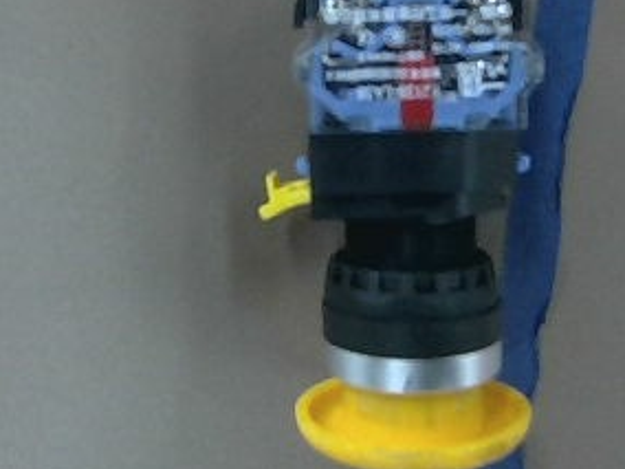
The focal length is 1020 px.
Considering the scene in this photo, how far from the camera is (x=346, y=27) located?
148 mm

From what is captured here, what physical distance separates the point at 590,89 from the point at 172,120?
0.243 feet

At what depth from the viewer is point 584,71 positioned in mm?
178

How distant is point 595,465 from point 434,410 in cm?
5.1

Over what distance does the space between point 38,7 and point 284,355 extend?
0.252ft

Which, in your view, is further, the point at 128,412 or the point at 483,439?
the point at 128,412

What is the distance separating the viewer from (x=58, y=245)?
0.187m

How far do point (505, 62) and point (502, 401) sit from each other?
5.7cm

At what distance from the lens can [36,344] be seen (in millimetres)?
192

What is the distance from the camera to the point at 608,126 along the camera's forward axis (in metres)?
0.180

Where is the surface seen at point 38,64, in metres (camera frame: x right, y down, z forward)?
(-0.048, -0.030, 0.178)

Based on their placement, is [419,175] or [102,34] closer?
[419,175]

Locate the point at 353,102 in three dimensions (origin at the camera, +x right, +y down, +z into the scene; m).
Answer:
(0.006, -0.020, 0.151)

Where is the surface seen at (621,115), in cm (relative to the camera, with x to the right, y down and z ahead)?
(5.5, -2.1, 17.9)

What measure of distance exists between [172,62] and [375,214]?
4.9 cm

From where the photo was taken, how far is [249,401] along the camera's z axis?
0.638 feet

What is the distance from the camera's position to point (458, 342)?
0.160 meters

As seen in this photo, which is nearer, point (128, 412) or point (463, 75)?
point (463, 75)

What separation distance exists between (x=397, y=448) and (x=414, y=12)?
0.218 ft

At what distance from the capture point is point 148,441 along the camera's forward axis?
19.7 centimetres

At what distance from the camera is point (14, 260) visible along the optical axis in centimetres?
18.7
